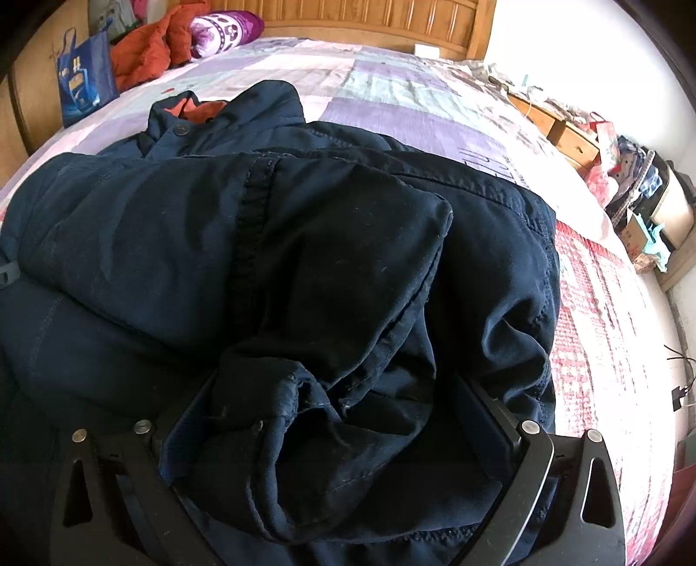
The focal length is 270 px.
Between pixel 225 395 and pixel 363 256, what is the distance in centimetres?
6.5

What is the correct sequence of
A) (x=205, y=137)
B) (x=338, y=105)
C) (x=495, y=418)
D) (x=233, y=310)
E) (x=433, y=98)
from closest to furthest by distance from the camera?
(x=495, y=418), (x=233, y=310), (x=205, y=137), (x=338, y=105), (x=433, y=98)

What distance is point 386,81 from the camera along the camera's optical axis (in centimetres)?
49.9

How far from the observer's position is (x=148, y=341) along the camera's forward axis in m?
0.095

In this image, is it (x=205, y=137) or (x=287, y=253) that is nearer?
(x=287, y=253)

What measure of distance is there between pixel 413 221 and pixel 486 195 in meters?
0.051

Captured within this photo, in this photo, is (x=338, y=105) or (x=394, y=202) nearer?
(x=394, y=202)

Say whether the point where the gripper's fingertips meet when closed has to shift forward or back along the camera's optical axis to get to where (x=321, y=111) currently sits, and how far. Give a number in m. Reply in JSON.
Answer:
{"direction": "forward", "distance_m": 0.200}

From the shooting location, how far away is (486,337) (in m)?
0.093

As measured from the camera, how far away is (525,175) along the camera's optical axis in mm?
322

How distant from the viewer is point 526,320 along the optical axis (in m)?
0.101

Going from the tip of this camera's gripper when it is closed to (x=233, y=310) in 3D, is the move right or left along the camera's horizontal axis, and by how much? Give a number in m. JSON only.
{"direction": "left", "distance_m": 0.042}

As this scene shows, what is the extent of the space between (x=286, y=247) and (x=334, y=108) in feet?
1.208

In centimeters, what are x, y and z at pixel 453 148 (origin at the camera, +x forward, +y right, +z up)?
(30.7, 15.5, 20.0)

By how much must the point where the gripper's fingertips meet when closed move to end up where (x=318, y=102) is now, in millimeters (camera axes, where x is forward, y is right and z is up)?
(227, -38, 350)

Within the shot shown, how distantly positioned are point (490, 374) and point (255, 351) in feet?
0.307

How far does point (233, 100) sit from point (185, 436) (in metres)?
0.302

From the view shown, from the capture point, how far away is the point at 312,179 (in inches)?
3.59

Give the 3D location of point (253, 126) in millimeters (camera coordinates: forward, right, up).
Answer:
(209, -84, 158)

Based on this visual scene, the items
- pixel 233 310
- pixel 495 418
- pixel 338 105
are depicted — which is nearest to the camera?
pixel 495 418

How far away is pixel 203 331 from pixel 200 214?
0.046 metres

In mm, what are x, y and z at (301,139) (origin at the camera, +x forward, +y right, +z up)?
(195, -33, 128)

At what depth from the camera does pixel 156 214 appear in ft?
0.281

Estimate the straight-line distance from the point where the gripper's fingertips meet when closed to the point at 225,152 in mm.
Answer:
191

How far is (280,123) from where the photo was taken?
221 mm

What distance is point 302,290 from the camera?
0.088 m

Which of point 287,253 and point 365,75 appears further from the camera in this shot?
point 365,75
